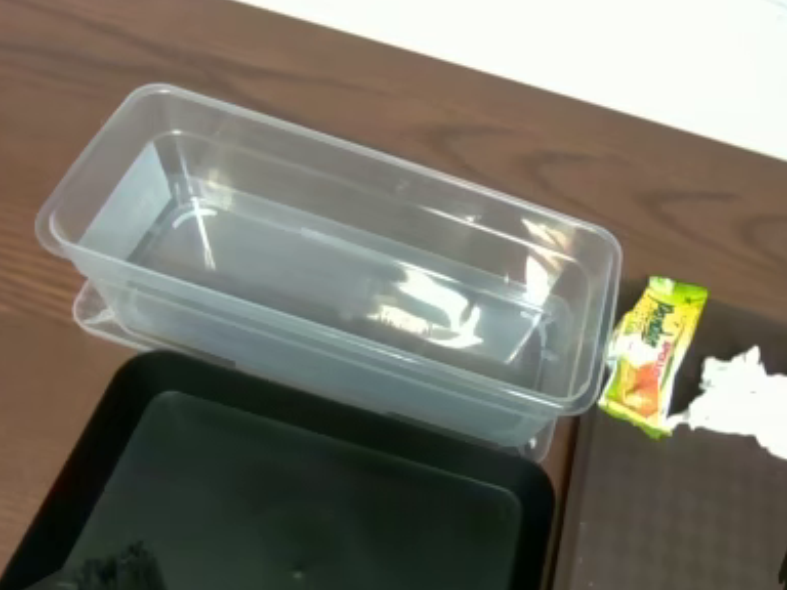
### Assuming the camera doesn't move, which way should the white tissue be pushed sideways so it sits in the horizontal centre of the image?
Left

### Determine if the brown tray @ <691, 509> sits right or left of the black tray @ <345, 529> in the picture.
Right

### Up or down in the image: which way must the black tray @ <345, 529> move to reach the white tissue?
Up

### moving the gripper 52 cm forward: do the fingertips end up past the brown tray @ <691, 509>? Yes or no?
Yes

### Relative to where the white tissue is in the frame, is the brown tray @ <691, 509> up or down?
Down

